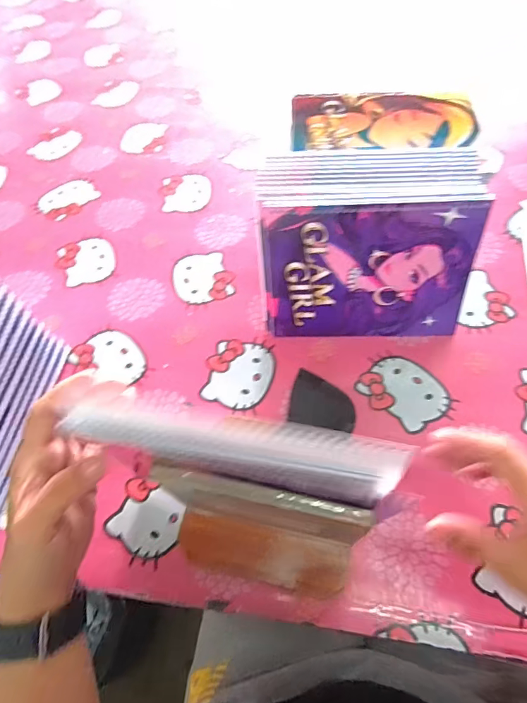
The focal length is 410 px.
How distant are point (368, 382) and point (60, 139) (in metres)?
0.628

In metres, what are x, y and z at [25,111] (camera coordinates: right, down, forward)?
(-0.407, -0.413, 0.743)

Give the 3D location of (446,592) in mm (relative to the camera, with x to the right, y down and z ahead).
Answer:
(149, 196, 326)

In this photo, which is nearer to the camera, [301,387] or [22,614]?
[22,614]

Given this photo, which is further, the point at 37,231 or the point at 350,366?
the point at 37,231

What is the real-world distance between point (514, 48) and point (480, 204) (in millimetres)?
755

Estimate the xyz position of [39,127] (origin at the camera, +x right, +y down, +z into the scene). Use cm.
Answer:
(-36.9, -37.0, 71.2)

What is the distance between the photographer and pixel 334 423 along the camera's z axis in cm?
37.8

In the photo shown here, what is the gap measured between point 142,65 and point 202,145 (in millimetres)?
287

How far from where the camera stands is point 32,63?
831 millimetres

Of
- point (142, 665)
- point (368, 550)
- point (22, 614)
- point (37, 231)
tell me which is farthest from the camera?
point (142, 665)

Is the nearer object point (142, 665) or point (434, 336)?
point (434, 336)

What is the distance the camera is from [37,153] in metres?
0.677

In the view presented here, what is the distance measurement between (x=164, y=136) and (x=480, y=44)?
71.4cm

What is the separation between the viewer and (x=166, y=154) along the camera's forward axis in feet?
2.129

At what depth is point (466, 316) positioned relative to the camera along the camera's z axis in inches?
17.92

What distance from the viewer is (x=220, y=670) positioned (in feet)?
1.335

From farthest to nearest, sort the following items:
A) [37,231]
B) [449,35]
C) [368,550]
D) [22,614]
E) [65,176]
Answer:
1. [449,35]
2. [65,176]
3. [37,231]
4. [368,550]
5. [22,614]

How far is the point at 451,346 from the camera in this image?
43.9 centimetres

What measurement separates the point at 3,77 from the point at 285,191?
75.3 centimetres

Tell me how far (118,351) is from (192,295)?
108mm

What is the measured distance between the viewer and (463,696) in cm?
36.8

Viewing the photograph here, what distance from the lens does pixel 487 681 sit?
369mm
